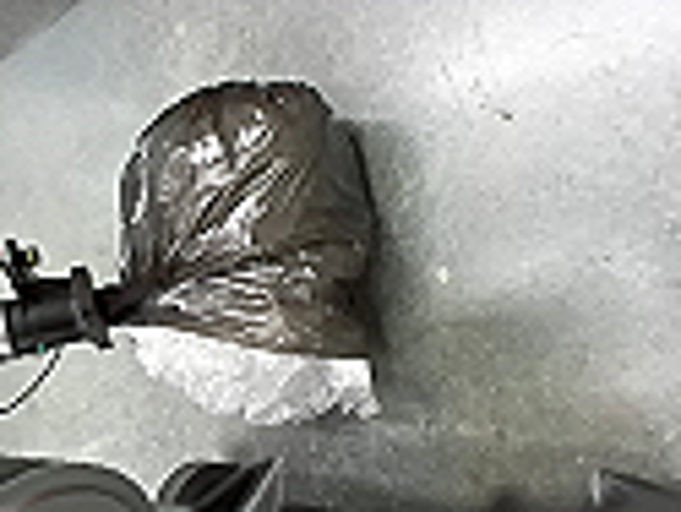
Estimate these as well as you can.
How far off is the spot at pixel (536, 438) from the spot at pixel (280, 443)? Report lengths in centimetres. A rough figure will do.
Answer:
37
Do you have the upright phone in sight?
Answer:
no
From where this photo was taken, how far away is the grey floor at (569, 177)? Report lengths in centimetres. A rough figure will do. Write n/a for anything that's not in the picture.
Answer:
44
